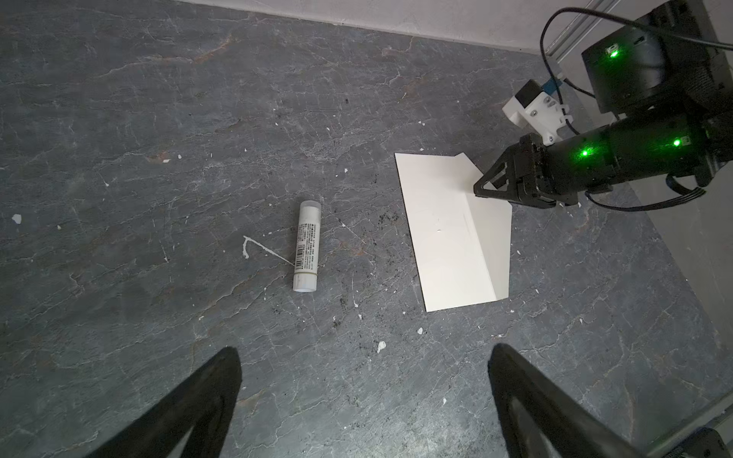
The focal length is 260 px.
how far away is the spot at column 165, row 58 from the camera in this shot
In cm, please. Roughly 35.2 centimetres from the viewpoint.
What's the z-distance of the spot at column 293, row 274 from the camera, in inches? Close to 11.6 inches.
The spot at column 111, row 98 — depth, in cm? The spot at column 111, row 98 sits about 31.1 centimetres away.
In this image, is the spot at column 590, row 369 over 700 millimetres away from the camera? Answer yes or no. no
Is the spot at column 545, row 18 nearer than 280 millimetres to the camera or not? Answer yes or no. no
